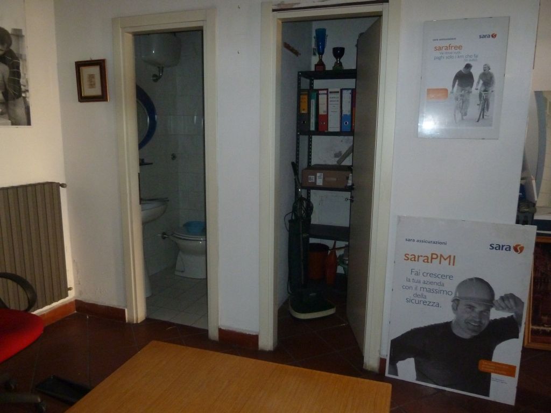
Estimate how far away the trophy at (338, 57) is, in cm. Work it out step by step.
Opposite edges: (338, 46), (338, 69)
Actual size: about 19.9 cm
Size in the image = 69 - 46 = 23 px
Focal length: about 400 px
Distance = focal length * actual size / size in the image = 400 * 19.9 / 23 = 346.1 cm
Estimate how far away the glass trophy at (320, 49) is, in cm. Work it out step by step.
Opposite edges: (320, 28), (320, 71)
Actual size: about 37.4 cm
Size in the image = 71 - 28 = 43 px
Distance = focal length * actual size / size in the image = 400 * 37.4 / 43 = 347.9 cm
